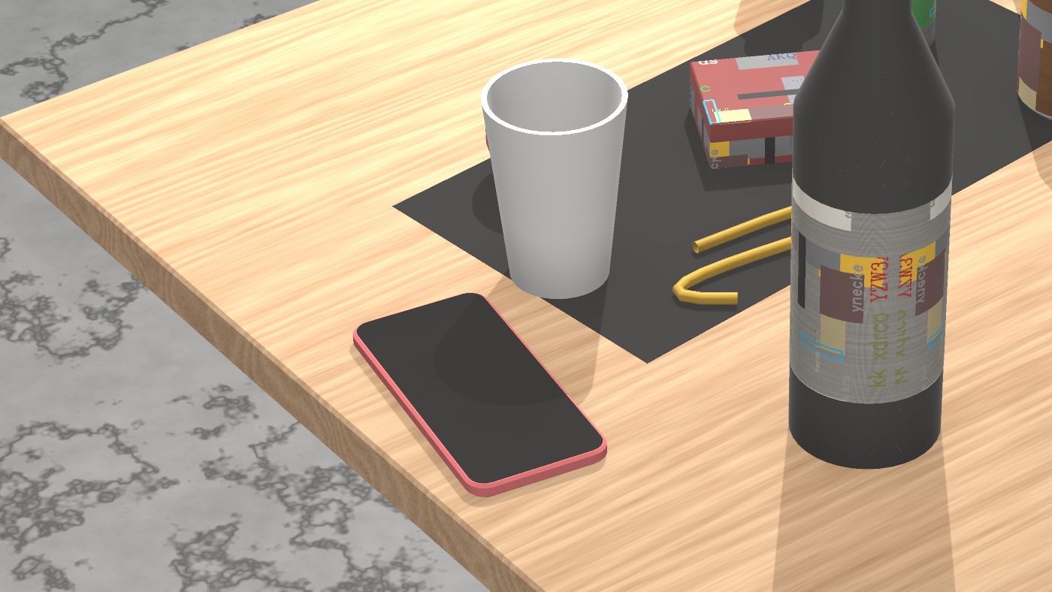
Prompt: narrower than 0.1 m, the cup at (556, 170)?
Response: yes

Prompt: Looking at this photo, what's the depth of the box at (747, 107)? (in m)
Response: around 1.94 m

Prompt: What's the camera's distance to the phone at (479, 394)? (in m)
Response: around 1.77 m

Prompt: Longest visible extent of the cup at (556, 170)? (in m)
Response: around 0.12 m

